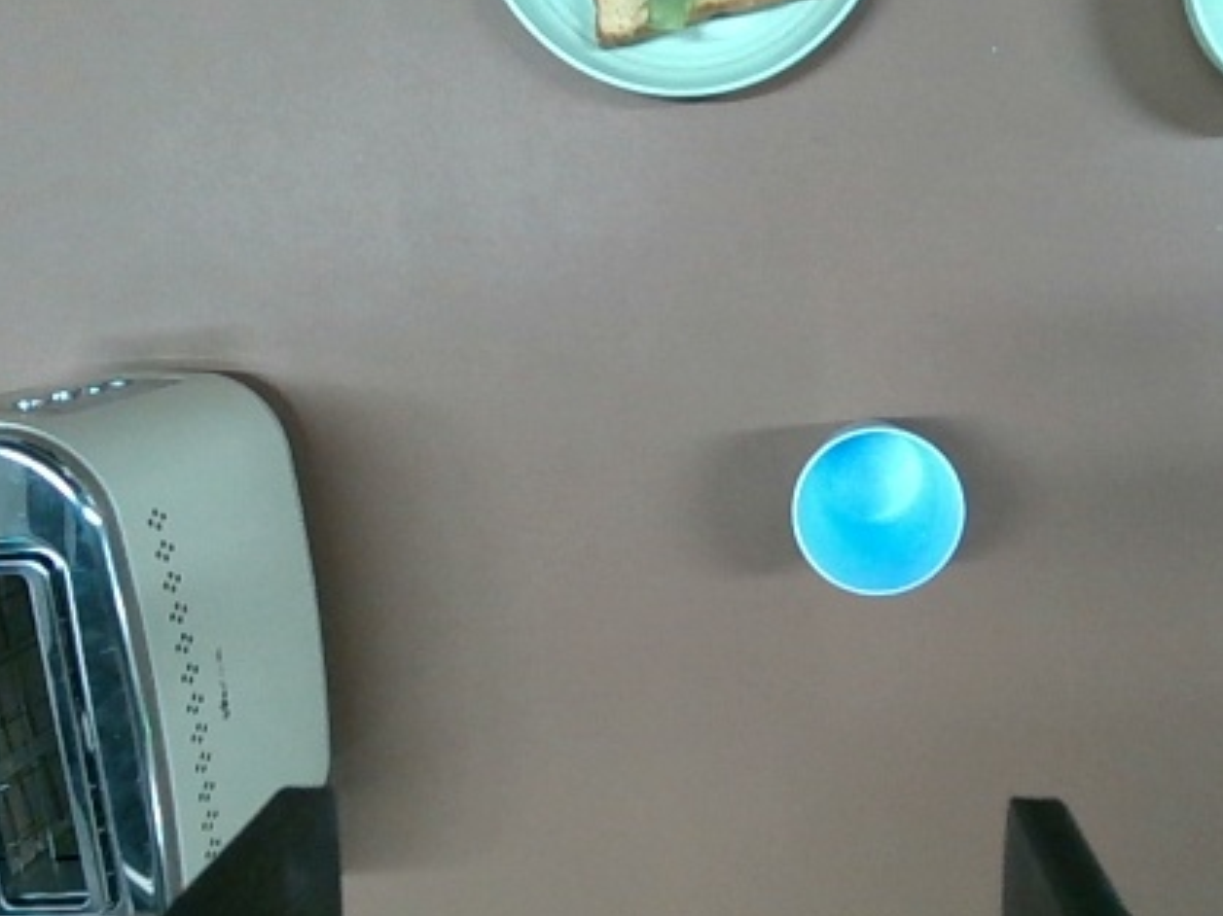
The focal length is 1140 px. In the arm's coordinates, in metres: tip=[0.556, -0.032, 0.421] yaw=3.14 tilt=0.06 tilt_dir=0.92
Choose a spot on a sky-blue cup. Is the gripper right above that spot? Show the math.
Sky-blue cup: pixel (882, 509)
Going straight down, the gripper lands at: (757, 438)
Gap right in the image ≈ 0.064 m
Gap up in the image ≈ -0.037 m
Image right, in the arm's axes = (cos(yaw), sin(yaw)) = (cos(3.14), sin(3.14)) = (-1.000, 0.002)
Image up, in the arm's axes = (-sin(yaw), cos(yaw)) = (-0.002, -1.000)
Move = gap right * image right + gap up * image up = 0.064 * (-1.000, 0.002) + (-0.037) * (-0.002, -1.000) = (-0.064, 0.037) m
Target = tip + move = (0.556, -0.032) + (-0.064, 0.037) = (0.492, 0.005) m
Distance to move = sqrt((-0.064)^2 + 0.037^2) = 0.074 m
Lined up (within 0.02 m)? 0.074 >= 0.02, so no
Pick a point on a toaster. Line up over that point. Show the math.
Toaster: pixel (83, 549)
Going straight down, the gripper lands at: (757, 438)
Gap right in the image ≈ -0.249 m
Gap up in the image ≈ -0.012 m
Image right, in the arm's axes = (cos(yaw), sin(yaw)) = (cos(3.14), sin(3.14)) = (-1.000, 0.002)
Image up, in the arm's axes = (-sin(yaw), cos(yaw)) = (-0.002, -1.000)
Move = gap right * image right + gap up * image up = -0.249 * (-1.000, 0.002) + (-0.012) * (-0.002, -1.000) = (0.249, 0.012) m
Target = tip + move = (0.556, -0.032) + (0.249, 0.012) = (0.805, -0.020) m
Distance to move = sqrt(0.249^2 + 0.012^2) = 0.249 m
Lined up already (within 0.02 m)? 0.249 >= 0.02, so no
